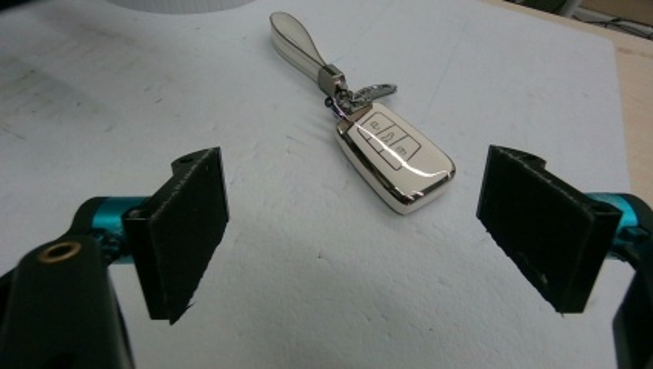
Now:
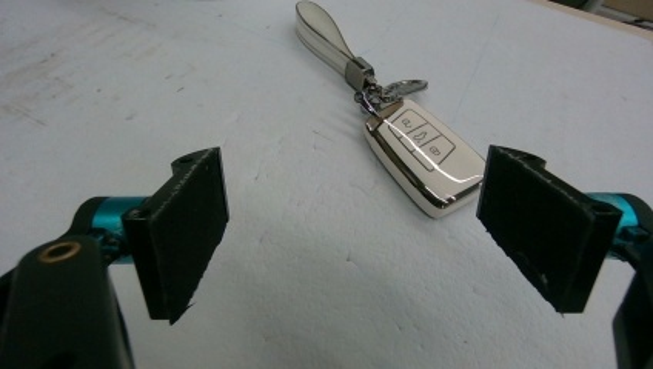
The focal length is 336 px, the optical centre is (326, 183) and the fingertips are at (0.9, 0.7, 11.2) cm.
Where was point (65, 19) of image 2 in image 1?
[44, 36]
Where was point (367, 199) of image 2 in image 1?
[338, 198]
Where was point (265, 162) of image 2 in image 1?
[241, 167]
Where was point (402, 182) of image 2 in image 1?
[371, 181]
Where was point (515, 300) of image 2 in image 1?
[478, 288]
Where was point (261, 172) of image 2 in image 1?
[236, 177]
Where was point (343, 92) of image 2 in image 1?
[316, 98]
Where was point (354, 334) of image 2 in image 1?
[325, 326]
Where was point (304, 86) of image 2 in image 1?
[278, 94]
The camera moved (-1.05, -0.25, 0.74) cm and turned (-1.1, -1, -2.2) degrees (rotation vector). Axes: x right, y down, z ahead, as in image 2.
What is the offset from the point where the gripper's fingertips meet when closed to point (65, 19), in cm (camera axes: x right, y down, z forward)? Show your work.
Same point in image 1: (44, 36)
Lens distortion: small
Corrected for the turn = (44, 36) rotated by (1.1, 1, 2.2) degrees = (57, 20)
Disparity in x = 57 − 65 = -8 px, too small to triangulate
Depth by eye ≈ 22.7 cm
Right of the camera ≈ -17.8 cm
Down from the camera ≈ -11.3 cm
Offset = (right, down, depth) − fingertips = (-17.8, -11.3, 22.7) − (0.9, 0.7, 11.2) = (-18.7, -12.0, 11.5) cm
If I closed now, would that point be between the fingertips? no
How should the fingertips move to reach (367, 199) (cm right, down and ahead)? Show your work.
Same point in image 1: (338, 198)
Lens distortion: small
Corrected for the turn = (338, 198) rotated by (1.1, 1, 2.2) degrees = (343, 192)
Disparity in x = 343 − 367 = -24 px
Pixels from centre = 343 − 326 = 17 px
Depth = (focal length × move right − pixels from centre × move ahead) ÷ disparity = (336 × (-1.05) − 17 × 0.74) ÷ (-24) = (-352.8 − 12.58) ÷ (-24) = -365.38 ÷ (-24) = 15.2 cm
Right of the camera = (x − centre x) × depth ÷ focal length = (367 − 326) × 15.2 ÷ 336 = 1.9 cm
Down from the camera = (y − centre y) × depth ÷ focal length = (199 − 183) × 15.2 ÷ 336 = 0.7 cm
Offset = (right, down, depth) − fingertips = (1.9, 0.7, 15.2) − (0.9, 0.7, 11.2) = (1.0, 0.0, 4.0) cm
If I closed now, would that point be between the fingertips? no
